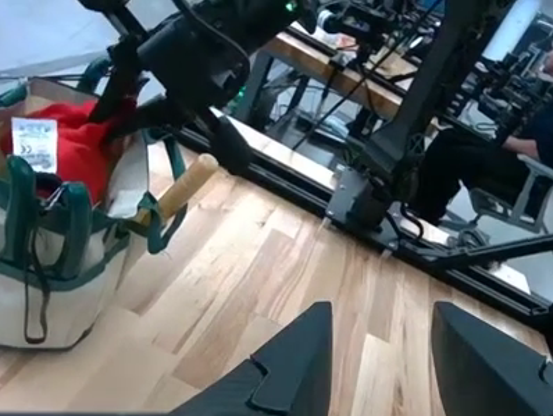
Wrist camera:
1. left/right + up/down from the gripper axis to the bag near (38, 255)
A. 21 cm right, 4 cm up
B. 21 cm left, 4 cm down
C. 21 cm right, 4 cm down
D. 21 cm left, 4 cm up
B
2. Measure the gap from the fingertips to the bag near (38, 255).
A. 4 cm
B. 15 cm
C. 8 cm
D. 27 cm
D
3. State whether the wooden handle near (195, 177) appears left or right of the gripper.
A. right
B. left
B
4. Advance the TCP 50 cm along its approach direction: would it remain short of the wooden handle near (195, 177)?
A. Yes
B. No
B
